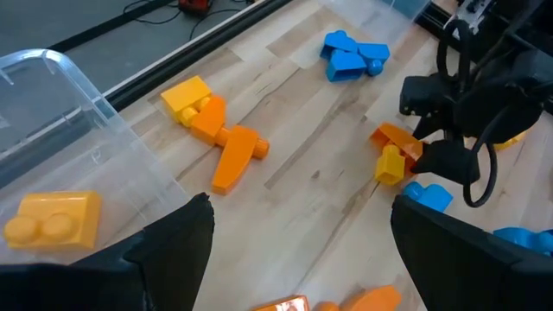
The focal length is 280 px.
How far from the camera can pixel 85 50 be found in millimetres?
1438

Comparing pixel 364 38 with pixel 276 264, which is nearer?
pixel 276 264

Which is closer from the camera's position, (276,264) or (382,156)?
(276,264)

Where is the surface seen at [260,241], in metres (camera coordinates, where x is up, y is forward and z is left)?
(-0.109, 0.366, 0.024)

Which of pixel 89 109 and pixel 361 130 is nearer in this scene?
pixel 89 109

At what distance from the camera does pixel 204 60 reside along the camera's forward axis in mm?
477

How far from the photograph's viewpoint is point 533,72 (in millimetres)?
231

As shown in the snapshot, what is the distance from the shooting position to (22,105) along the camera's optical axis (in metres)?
0.283

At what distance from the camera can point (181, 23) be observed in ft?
5.313

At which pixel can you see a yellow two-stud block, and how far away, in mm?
(52, 215), 290 mm

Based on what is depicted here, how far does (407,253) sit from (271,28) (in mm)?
534

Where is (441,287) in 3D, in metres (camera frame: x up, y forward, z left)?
(-0.036, 0.077, -0.045)

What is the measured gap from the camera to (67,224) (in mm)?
284

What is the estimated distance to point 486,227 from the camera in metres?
0.440

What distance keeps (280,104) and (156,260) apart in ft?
1.378

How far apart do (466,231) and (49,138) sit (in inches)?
17.91

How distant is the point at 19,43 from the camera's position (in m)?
1.385

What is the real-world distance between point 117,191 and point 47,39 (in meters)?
1.591
